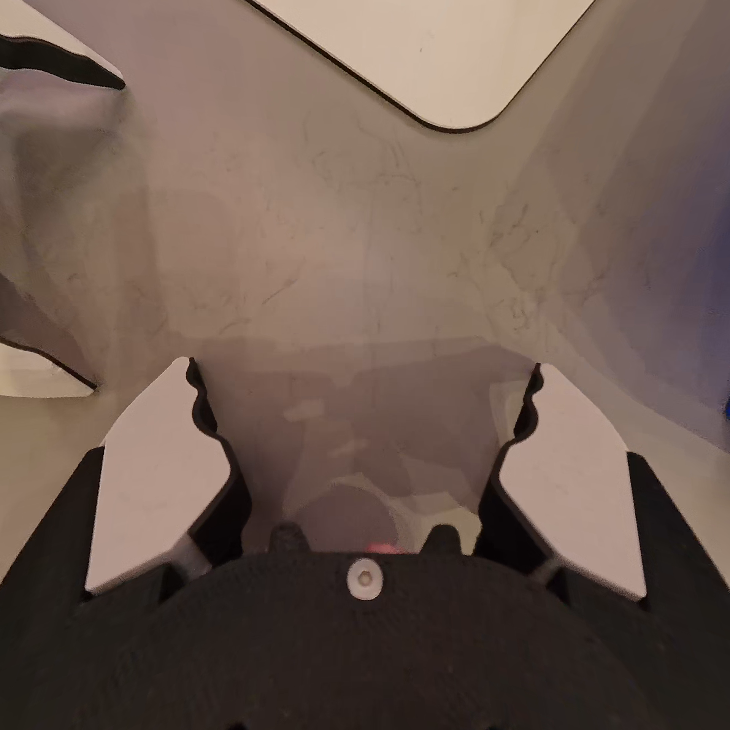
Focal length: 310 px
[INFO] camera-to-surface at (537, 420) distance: 8.8 centimetres.
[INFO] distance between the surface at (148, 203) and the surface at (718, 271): 26.6 centimetres.
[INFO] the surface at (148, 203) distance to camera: 14.4 centimetres.
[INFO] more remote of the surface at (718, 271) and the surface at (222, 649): The surface at (718, 271).
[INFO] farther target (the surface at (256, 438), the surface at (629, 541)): The surface at (256, 438).
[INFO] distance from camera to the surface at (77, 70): 13.3 centimetres.
